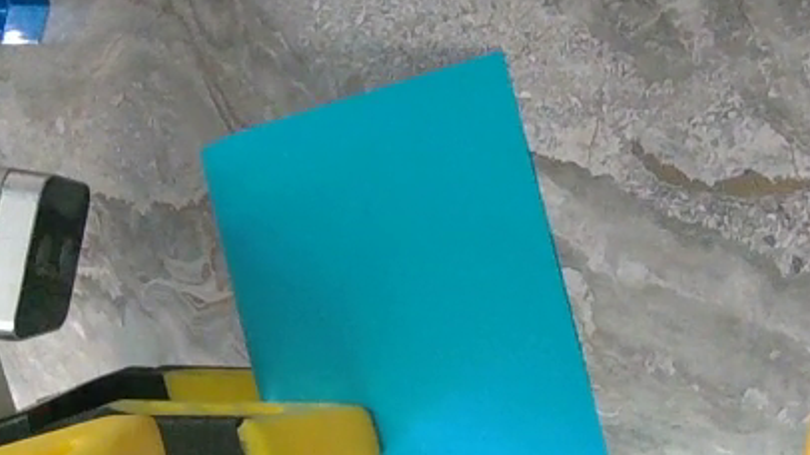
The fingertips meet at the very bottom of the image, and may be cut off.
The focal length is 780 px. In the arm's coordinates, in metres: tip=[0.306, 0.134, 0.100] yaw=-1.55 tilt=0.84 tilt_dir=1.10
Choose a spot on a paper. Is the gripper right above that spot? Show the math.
Paper: pixel (415, 332)
Where the gripper would land: (788, 299)
Gap right in the image ≈ -0.084 m
Gap up in the image ≈ -0.018 m
Image right, in the arm's axes = (cos(yaw), sin(yaw)) = (cos(-1.55), sin(-1.55)) = (0.021, -1.000)
Image up, in the arm's axes = (-sin(yaw), cos(yaw)) = (1.000, 0.021)
Move = gap right × image right + gap up × image up = -0.084 × (0.021, -1.000) + (-0.018) × (1.000, 0.021) = (-0.020, 0.084) m
Goal = tip + move = (0.306, 0.134) + (-0.020, 0.084) = (0.286, 0.218) m
Length of the move = √((-0.020)² + 0.084²) = 0.086 m
Lined up (within 0.02 m)? 0.086 ≥ 0.02, so no
